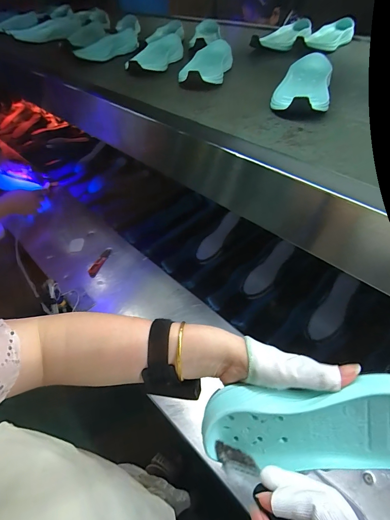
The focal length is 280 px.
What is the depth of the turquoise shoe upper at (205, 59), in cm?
62.2
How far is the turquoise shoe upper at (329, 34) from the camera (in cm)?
76.1
